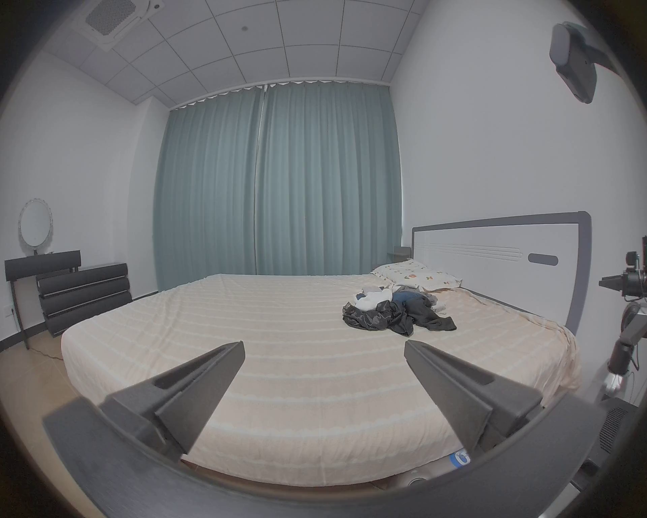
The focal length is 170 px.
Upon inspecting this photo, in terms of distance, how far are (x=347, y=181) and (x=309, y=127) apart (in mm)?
821

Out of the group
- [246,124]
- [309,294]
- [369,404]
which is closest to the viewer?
[369,404]

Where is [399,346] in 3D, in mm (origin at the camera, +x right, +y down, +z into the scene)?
(241, 273, 488)

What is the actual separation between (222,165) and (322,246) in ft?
5.196

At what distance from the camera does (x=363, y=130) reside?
5.891ft

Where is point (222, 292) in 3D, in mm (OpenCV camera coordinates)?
(-646, 215, 1022)

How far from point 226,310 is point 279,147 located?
1.868 m

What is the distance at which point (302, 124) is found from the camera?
1773 millimetres

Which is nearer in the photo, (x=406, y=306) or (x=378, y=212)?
(x=406, y=306)

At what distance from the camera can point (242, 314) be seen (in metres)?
0.716

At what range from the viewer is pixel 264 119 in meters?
1.751

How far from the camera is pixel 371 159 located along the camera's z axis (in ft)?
6.049

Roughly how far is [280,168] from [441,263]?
6.126ft

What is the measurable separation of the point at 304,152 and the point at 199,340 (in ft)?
6.608

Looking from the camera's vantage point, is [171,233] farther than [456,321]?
Yes

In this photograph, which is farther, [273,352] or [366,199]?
[366,199]

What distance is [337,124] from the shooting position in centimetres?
178.3

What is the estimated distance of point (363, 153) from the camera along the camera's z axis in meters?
1.833

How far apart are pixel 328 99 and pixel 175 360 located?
2734 millimetres

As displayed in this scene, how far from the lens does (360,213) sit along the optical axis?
6.284 feet

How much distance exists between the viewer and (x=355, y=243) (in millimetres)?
1943

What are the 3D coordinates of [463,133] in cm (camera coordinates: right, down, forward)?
(93.5, -83.4, 80.3)

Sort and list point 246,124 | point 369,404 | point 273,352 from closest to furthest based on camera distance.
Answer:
point 369,404 < point 273,352 < point 246,124
